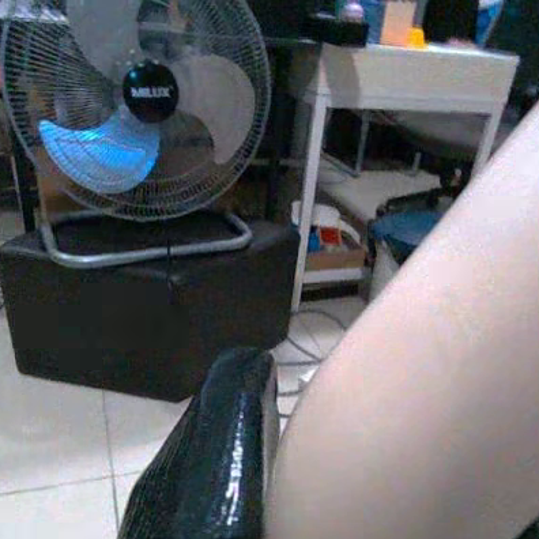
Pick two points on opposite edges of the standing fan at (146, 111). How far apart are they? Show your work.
True size ~ 41.5 cm
Endpoints: (8, 111), (267, 111)
Size in the image = 267 - 8 = 259 px
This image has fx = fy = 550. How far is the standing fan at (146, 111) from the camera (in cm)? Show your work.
Depth = focal length * true size / size in the image = 550 * 41.5 / 259 = 88.1 cm
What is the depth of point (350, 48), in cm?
105.6
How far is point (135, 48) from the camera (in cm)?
85.6
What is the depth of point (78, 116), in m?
0.88
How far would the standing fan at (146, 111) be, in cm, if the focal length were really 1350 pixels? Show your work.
Depth = focal length * true size / size in the image = 1350 * 41.5 / 259 = 216.3 cm
